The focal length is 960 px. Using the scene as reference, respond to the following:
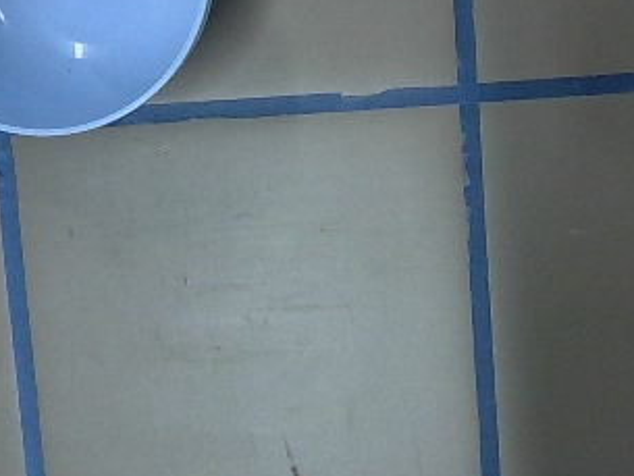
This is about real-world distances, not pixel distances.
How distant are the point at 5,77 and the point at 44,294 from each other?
0.114 meters

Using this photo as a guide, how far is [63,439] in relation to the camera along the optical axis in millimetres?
529

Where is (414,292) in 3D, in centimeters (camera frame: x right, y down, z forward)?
(4.9, 2.7, 48.8)

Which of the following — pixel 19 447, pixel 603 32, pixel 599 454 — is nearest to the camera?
pixel 603 32

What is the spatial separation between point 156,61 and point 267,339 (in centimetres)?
15.0

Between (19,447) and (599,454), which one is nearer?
(599,454)

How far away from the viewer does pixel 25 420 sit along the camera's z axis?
0.530 metres

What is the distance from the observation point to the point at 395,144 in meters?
0.476

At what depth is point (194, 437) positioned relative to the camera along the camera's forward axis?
518 millimetres

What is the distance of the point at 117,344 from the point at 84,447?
0.193 feet

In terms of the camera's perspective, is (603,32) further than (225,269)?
No

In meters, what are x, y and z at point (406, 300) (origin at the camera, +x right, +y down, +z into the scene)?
(0.045, 0.031, 0.489)

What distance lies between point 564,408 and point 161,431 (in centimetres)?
20.8

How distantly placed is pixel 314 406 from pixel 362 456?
36mm

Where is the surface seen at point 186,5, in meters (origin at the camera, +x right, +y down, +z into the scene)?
(-0.062, -0.111, 0.462)

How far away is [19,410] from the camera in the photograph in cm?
52.9

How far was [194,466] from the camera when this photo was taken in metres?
0.521

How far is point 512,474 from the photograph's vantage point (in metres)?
0.498

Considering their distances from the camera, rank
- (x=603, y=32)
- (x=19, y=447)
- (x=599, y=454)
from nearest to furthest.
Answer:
(x=603, y=32) < (x=599, y=454) < (x=19, y=447)

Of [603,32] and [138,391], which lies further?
[138,391]

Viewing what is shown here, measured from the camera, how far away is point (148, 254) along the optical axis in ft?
1.655

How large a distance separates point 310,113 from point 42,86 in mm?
128

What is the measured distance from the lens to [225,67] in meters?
0.482
